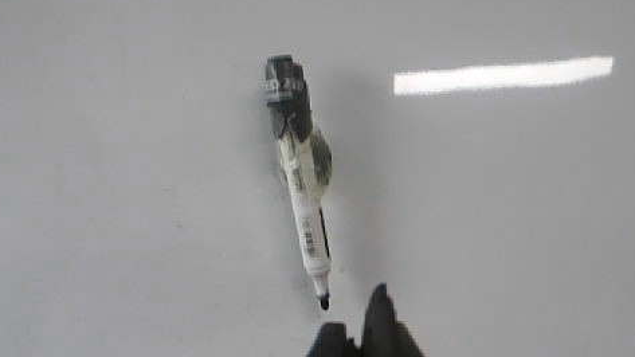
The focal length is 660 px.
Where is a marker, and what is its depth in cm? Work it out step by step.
Location: (304, 149)
Edge pixels: (280, 56), (330, 264)
Size in the image = sqrt((330 - 280)^2 + (264 - 56)^2) = 214 px
Real size: about 11.2 cm
Depth = focal length * real size / size in the image = 660 * 11.2 / 214 = 34.5 cm
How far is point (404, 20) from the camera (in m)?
0.347
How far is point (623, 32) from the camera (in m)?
0.352
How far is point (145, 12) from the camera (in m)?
0.342
